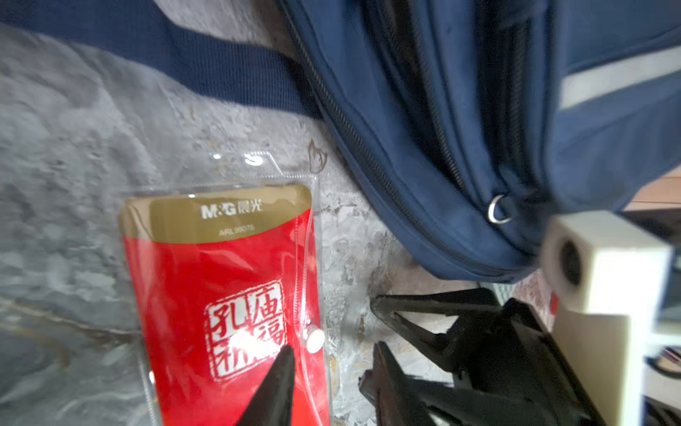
Prompt: Plotting raw top-origin pixel (x, y) centers on a standard y-up chart, which point sits nearer the chart's top, the red packet @ [221, 252] or the zip @ [348, 134]?
Response: the red packet

Prompt: If the zip @ [348, 134] got shoved toward the red packet @ [221, 252], would it move to the right from the camera's view?
Response: no

Prompt: Dragging the bag @ [502, 111] to the right in the image: toward the centre or away from the centre?
Response: away from the centre

Prompt: Does the part of the bag @ [502, 111] fall inside the left half of the frame?
Response: no

